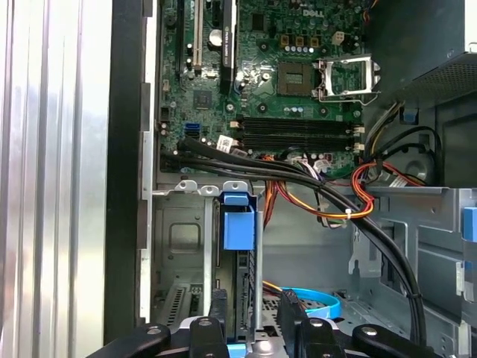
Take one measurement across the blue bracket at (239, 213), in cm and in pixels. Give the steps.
Physical size ≈ 4.0 cm
Endpoints: (239, 192), (239, 250)
Apparent size = 250 − 192 = 58 px
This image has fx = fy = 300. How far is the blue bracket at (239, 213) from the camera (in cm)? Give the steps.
Distance from the camera = focal length × physical size ÷ apparent size = 300 × 4.0 ÷ 58 = 20.7 cm
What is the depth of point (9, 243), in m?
0.337
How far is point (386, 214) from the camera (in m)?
0.312
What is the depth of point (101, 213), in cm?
34.4
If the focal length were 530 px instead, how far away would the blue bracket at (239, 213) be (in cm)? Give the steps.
Distance from the camera = focal length × physical size ÷ apparent size = 530 × 4.0 ÷ 58 = 36.6 cm
